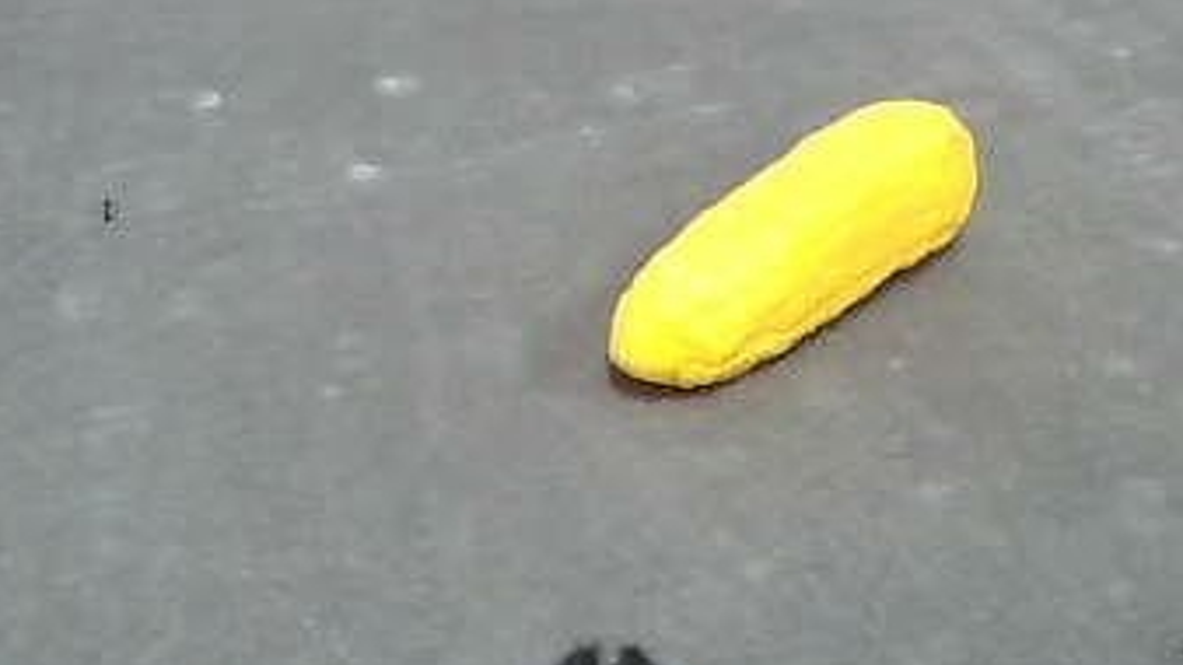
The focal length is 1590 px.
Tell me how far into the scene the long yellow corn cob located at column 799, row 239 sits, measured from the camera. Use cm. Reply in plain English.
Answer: It's 38.3 centimeters away.
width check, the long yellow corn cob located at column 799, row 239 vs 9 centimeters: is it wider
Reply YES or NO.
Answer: NO
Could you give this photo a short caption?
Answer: A lone yellow, rounded, oblong object rests on a worn grey surface.
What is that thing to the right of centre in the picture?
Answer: It is a bright yellow, elongated object with rounded ends that looks a bit like a corn cob.
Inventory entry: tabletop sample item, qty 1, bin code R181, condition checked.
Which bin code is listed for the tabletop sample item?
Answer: The listed bin code is R181.
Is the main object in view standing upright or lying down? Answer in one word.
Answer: Lying
